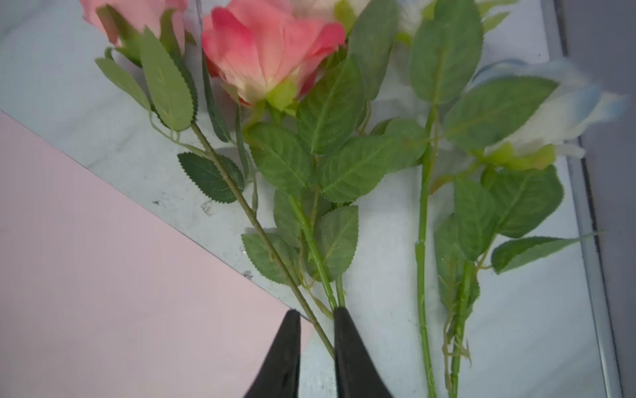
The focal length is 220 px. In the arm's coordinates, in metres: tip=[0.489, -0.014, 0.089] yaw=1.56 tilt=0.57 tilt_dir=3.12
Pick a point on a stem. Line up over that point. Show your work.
Stem: pixel (305, 227)
Where the gripper would land: (311, 278)
Gap right in the image ≈ -0.003 m
Gap up in the image ≈ 0.034 m
Image right, in the arm's axes = (cos(yaw), sin(yaw)) = (cos(1.56), sin(1.56)) = (0.011, 1.000)
Image up, in the arm's axes = (-sin(yaw), cos(yaw)) = (-1.000, 0.011)
Move = gap right × image right + gap up × image up = -0.003 × (0.011, 1.000) + 0.034 × (-1.000, 0.011) = (-0.034, -0.003) m
Target = tip + move = (0.489, -0.014) + (-0.034, -0.003) = (0.455, -0.017) m
Distance to move = √((-0.034)² + (-0.003)²) = 0.034 m
Already lined up (within 0.02 m)? 0.034 ≥ 0.02, so no
